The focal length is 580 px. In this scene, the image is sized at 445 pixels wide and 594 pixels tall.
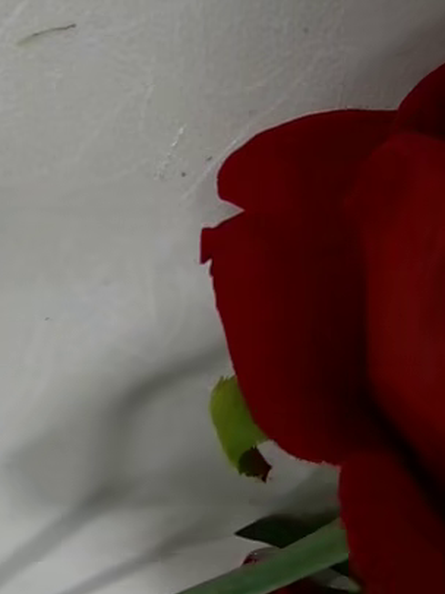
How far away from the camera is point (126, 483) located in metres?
0.118

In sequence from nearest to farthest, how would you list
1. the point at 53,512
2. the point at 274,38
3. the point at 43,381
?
the point at 274,38 → the point at 43,381 → the point at 53,512

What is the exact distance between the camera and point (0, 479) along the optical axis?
0.372 ft

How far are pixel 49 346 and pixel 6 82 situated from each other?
0.042 metres

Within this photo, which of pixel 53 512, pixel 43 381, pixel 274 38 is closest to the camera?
pixel 274 38

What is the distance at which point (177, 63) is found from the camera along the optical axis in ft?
0.214

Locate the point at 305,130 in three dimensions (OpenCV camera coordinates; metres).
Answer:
(0.010, -0.021, 0.071)

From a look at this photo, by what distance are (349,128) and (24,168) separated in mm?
41

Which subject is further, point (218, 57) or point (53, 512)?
point (53, 512)

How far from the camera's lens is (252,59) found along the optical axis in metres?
0.066

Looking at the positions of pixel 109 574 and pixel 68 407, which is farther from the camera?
pixel 109 574

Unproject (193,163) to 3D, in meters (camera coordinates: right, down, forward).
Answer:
(-0.004, -0.017, 0.073)

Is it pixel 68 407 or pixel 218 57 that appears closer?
pixel 218 57

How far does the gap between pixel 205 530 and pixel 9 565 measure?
0.047 meters

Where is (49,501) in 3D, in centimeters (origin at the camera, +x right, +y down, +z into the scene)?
(-3.6, 4.2, 12.0)

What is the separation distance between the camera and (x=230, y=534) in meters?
0.134

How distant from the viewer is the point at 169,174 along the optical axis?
74mm

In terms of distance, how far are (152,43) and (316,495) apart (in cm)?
10.0

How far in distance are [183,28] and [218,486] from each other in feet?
0.299

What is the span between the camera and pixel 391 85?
0.226ft

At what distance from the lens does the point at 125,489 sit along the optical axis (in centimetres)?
11.9

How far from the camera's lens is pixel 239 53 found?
0.065 metres
